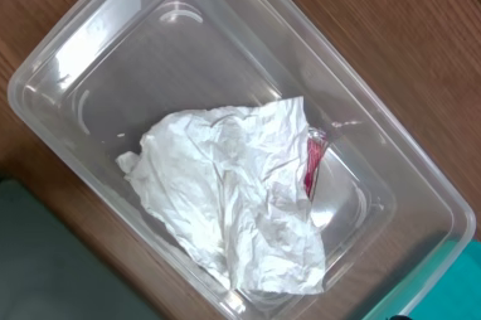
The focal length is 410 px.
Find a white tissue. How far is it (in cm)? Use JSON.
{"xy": [217, 169], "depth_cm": 33.8}
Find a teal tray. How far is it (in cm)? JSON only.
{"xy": [480, 308], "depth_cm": 43.1}
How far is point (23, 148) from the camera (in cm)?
36.6
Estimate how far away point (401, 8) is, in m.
0.399
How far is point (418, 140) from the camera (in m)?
0.411
